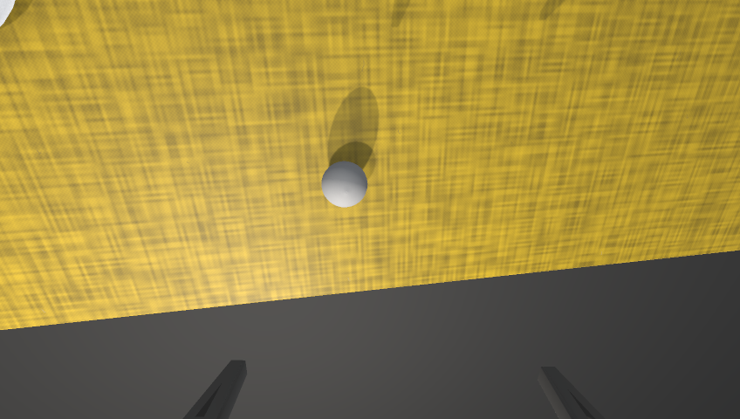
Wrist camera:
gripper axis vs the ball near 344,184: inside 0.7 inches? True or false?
False
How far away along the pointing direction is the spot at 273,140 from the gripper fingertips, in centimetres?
Approximately 20.9 centimetres
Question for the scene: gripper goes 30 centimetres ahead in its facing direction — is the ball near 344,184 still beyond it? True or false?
False
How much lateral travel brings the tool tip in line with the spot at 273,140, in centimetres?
9.1 centimetres to the left
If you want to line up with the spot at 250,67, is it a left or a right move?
Left
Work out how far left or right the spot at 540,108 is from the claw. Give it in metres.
0.149 metres to the right
